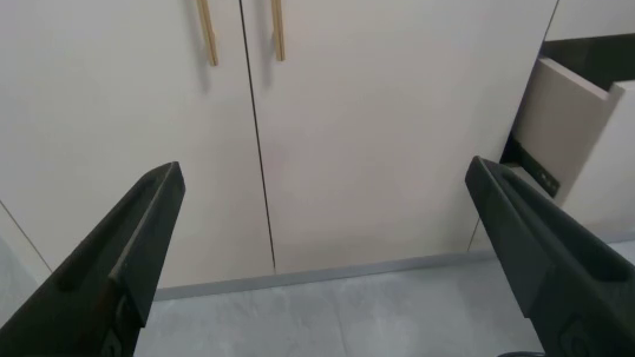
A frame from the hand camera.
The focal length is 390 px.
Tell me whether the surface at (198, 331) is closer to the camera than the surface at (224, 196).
Nope.
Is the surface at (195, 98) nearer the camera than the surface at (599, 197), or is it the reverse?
The surface at (195, 98).
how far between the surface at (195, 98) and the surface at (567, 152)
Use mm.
About 506 mm.
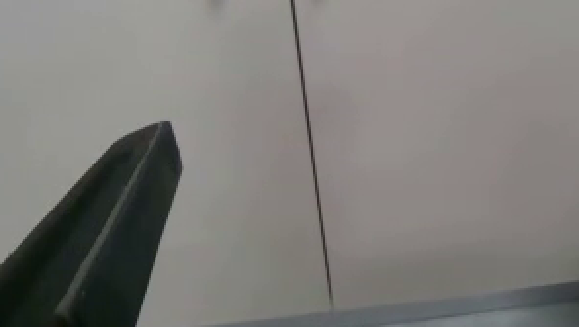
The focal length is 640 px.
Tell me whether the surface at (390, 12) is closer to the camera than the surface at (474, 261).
Yep.
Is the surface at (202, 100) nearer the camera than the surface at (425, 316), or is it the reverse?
The surface at (202, 100).
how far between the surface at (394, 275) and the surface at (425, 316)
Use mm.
About 167 mm.
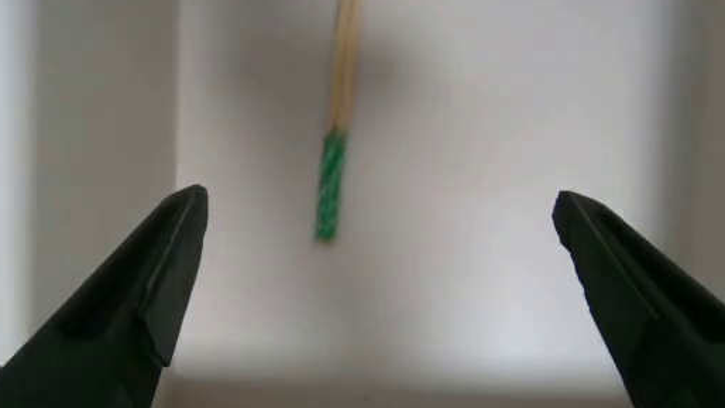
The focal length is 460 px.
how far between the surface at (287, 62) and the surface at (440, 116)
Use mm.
About 104 mm.
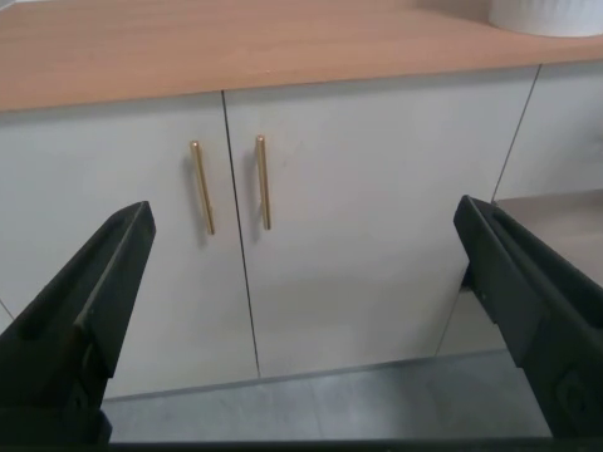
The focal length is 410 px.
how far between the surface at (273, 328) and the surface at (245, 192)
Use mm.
About 322 mm.
